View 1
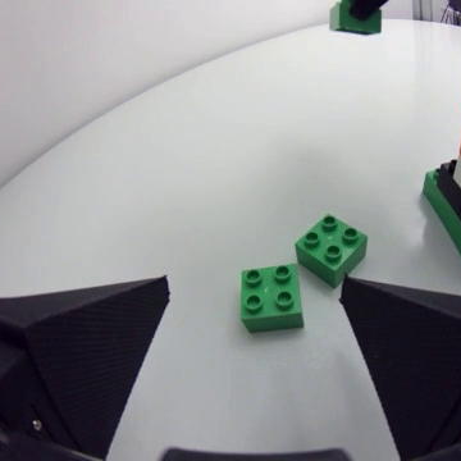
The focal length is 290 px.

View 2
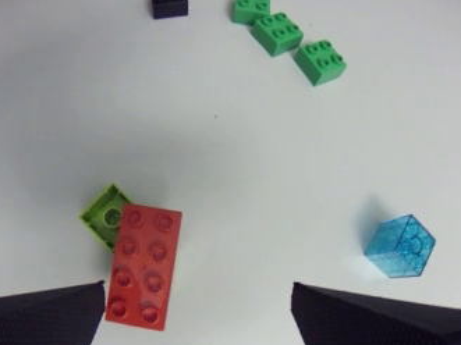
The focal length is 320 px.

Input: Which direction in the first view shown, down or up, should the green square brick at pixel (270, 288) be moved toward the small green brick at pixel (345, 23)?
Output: up
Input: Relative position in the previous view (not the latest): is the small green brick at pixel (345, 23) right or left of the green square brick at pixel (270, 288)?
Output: right
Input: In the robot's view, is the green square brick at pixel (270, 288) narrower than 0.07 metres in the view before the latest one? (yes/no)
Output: yes
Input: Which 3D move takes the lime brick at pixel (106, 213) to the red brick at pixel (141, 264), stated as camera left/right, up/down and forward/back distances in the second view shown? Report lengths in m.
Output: 0.028 metres to the right, 0.025 metres down and 0.034 metres back
